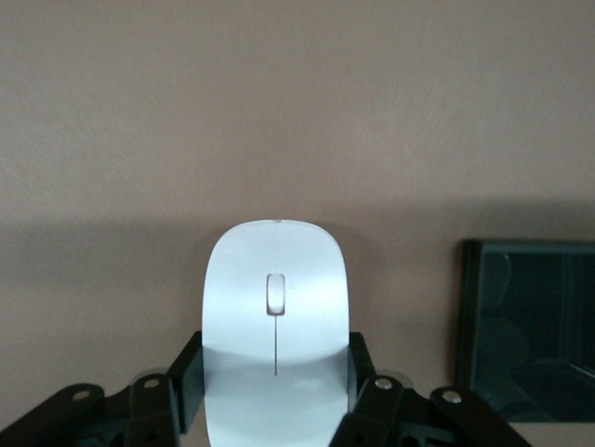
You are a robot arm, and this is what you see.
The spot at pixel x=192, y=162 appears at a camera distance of 15.8 cm.
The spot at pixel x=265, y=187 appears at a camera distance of 16.0 cm.
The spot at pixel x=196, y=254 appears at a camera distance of 16.2 cm.
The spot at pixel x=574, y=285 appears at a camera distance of 16.3 cm.
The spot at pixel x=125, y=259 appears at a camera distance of 16.1 cm.
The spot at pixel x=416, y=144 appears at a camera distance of 16.1 cm.
